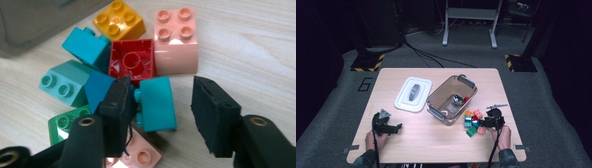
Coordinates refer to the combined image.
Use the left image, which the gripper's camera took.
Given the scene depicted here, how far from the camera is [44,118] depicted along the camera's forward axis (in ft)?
0.516

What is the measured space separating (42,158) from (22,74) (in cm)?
14.5

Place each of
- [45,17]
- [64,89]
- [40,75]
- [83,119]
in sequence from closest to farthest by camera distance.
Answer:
[83,119] < [64,89] < [45,17] < [40,75]

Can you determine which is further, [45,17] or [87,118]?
[45,17]

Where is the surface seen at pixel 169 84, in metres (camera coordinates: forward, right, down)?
(0.114, 0.013, 0.000)

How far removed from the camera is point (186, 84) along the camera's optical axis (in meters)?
0.146

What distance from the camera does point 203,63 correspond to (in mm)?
147

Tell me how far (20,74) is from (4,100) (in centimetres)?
2.7

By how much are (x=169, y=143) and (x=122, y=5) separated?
0.115 meters

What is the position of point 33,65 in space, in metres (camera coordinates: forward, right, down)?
(0.173, -0.109, -0.018)

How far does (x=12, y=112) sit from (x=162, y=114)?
0.142 metres

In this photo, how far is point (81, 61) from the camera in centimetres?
16.0

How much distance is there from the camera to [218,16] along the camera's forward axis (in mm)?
156

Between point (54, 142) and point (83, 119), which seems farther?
point (54, 142)

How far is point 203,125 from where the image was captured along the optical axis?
3.41 inches

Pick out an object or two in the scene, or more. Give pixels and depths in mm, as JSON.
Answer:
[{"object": "red brick", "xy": [132, 61], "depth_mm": 139}, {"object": "teal brick", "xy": [156, 103], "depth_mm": 112}]

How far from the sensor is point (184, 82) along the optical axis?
0.146 metres

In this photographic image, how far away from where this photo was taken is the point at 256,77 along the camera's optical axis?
138mm
